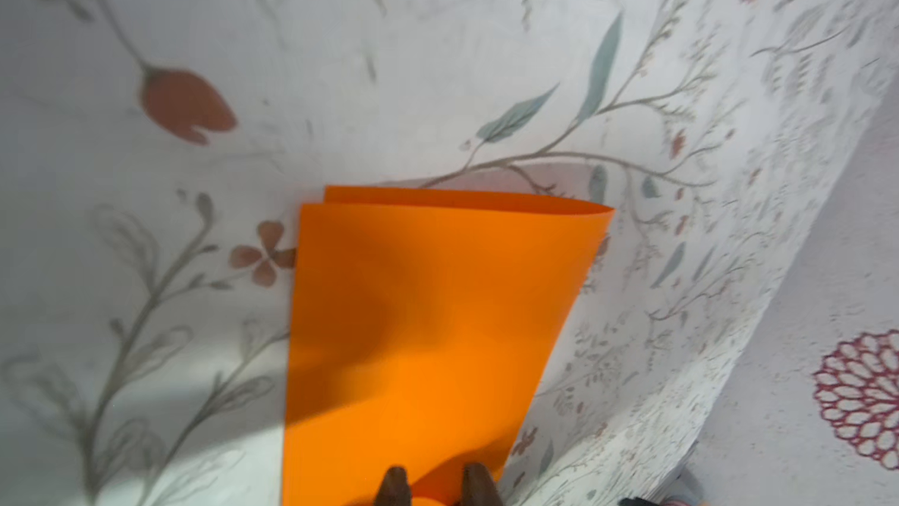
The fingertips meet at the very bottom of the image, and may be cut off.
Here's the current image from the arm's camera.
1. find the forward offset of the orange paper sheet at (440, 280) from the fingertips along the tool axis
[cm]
2.6
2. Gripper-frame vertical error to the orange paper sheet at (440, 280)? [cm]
up: 3.8
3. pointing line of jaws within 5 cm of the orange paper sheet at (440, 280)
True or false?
True
